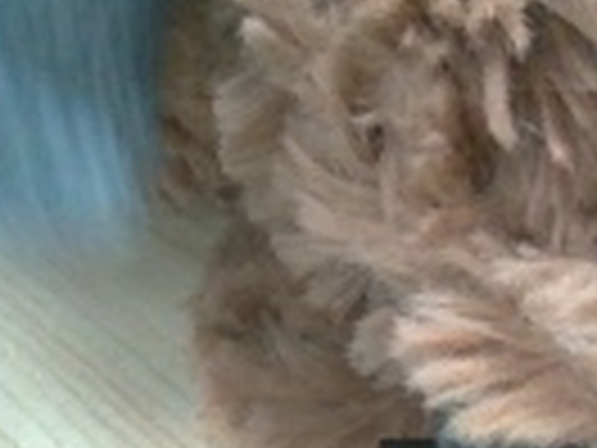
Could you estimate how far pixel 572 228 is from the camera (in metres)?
0.077

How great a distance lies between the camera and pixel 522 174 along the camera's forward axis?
0.078 m

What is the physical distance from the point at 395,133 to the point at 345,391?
0.032 metres

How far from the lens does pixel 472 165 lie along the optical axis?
3.13 inches

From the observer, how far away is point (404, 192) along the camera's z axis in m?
0.081

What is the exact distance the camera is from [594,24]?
2.86 inches

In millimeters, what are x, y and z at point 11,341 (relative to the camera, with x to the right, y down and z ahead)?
(-47, 20, 171)

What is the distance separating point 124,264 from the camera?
7.04 inches

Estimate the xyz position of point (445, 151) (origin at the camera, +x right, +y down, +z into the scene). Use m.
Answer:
(0.012, -0.006, 0.079)

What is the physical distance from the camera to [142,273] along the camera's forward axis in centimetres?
17.6

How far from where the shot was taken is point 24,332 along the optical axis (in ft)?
0.563

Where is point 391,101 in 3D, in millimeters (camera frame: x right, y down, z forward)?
(8, -10, 81)

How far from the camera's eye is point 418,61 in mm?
79
